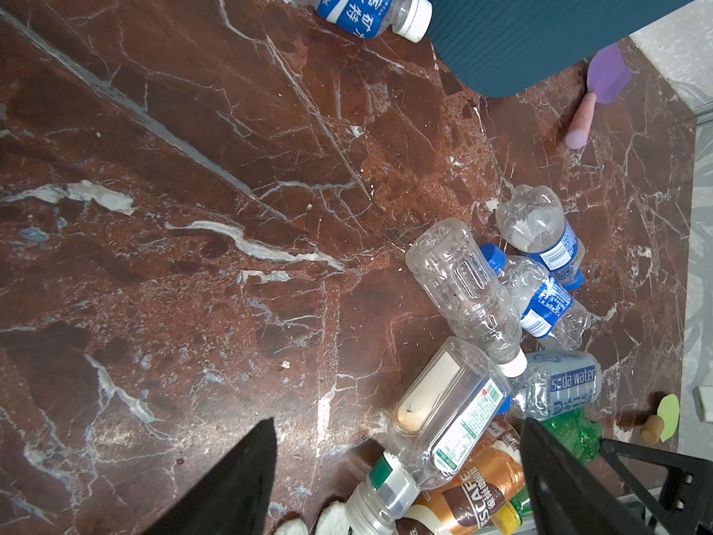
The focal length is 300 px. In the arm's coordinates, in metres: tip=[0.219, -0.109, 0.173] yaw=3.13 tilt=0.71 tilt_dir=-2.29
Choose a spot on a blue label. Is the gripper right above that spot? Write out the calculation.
Blue label: pixel (552, 299)
Where the gripper would land: (290, 346)
Error right in the picture ~ 0.262 m
Error up in the picture ~ 0.030 m
Picture right, in the arm's axes = (cos(yaw), sin(yaw)) = (cos(3.13), sin(3.13)) = (-1.000, 0.012)
Picture up, in the arm's axes = (-sin(yaw), cos(yaw)) = (-0.012, -1.000)
Move = error right * picture right + error up * picture up = 0.262 * (-1.000, 0.012) + 0.030 * (-0.012, -1.000) = (-0.262, -0.027) m
Goal = tip + move = (0.219, -0.109) + (-0.262, -0.027) = (-0.043, -0.136) m
Distance to move = sqrt((-0.262)**2 + (-0.027)**2) = 0.263 m
Lined up (within 0.02 m)? 0.263 >= 0.02, so no
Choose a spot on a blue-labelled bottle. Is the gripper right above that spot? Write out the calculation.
Blue-labelled bottle: pixel (365, 17)
Where the gripper would land: (290, 346)
Error right in the picture ~ 0.042 m
Error up in the picture ~ 0.240 m
Picture right, in the arm's axes = (cos(yaw), sin(yaw)) = (cos(3.13), sin(3.13)) = (-1.000, 0.012)
Picture up, in the arm's axes = (-sin(yaw), cos(yaw)) = (-0.012, -1.000)
Move = error right * picture right + error up * picture up = 0.042 * (-1.000, 0.012) + 0.240 * (-0.012, -1.000) = (-0.045, -0.239) m
Goal = tip + move = (0.219, -0.109) + (-0.045, -0.239) = (0.174, -0.348) m
Distance to move = sqrt((-0.045)**2 + (-0.239)**2) = 0.243 m
Lined up (within 0.02 m)? 0.243 >= 0.02, so no
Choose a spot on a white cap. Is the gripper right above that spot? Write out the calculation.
White cap: pixel (418, 19)
Where the gripper would land: (290, 346)
Error right in the picture ~ 0.089 m
Error up in the picture ~ 0.254 m
Picture right, in the arm's axes = (cos(yaw), sin(yaw)) = (cos(3.13), sin(3.13)) = (-1.000, 0.012)
Picture up, in the arm's axes = (-sin(yaw), cos(yaw)) = (-0.012, -1.000)
Move = error right * picture right + error up * picture up = 0.089 * (-1.000, 0.012) + 0.254 * (-0.012, -1.000) = (-0.092, -0.253) m
Goal = tip + move = (0.219, -0.109) + (-0.092, -0.253) = (0.127, -0.362) m
Distance to move = sqrt((-0.092)**2 + (-0.253)**2) = 0.269 m
Lined up (within 0.02 m)? 0.269 >= 0.02, so no
